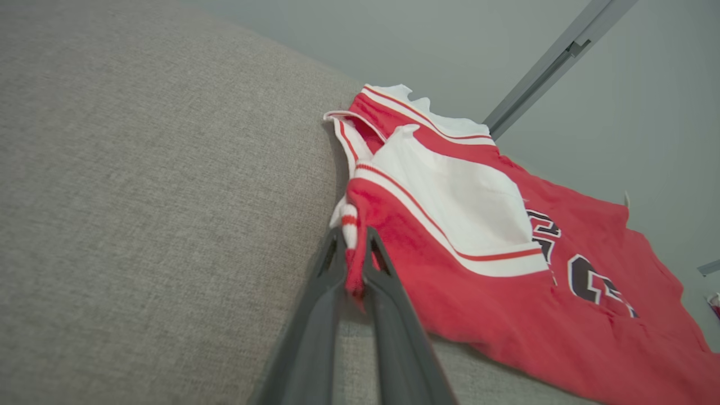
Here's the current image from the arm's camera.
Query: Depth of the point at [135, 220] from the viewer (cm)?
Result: 11.7 cm
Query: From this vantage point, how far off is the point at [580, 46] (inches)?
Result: 19.5 in
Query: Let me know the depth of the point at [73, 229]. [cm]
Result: 10.6 cm
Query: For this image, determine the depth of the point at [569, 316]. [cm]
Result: 18.1 cm
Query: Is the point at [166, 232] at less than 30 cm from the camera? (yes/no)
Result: Yes
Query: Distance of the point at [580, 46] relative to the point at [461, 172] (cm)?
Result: 52.6 cm
